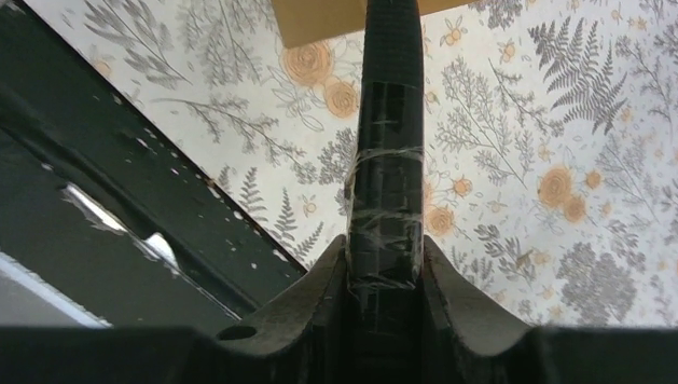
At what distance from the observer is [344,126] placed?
0.38 meters

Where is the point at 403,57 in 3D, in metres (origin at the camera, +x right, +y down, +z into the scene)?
(0.019, -0.040, 0.136)

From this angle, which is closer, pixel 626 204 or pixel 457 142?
pixel 457 142

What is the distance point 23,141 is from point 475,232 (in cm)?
36.6

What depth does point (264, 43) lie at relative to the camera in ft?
1.14

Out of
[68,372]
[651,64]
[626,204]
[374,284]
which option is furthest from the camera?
[626,204]

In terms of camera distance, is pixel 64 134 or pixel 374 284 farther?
pixel 64 134

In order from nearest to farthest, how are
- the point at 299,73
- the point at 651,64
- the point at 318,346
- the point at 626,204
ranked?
1. the point at 318,346
2. the point at 299,73
3. the point at 651,64
4. the point at 626,204

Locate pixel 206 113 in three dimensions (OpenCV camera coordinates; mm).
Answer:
(-94, -56, 344)

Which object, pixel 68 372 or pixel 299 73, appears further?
pixel 299 73

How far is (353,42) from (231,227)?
172 millimetres

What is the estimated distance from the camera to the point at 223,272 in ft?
1.22

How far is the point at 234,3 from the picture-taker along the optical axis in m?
0.34

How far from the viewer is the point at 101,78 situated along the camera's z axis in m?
0.32

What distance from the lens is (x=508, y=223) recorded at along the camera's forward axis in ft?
1.51

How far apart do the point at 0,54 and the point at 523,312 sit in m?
0.50

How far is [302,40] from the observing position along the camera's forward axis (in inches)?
13.33

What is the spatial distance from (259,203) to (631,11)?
0.43m

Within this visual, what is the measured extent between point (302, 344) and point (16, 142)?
0.31 metres

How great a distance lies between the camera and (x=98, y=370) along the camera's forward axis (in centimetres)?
3.4

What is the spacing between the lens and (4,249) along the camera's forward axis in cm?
31.9

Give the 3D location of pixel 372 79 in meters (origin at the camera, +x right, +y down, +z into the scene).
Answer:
(0.010, -0.032, 0.133)

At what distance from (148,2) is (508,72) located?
302 mm
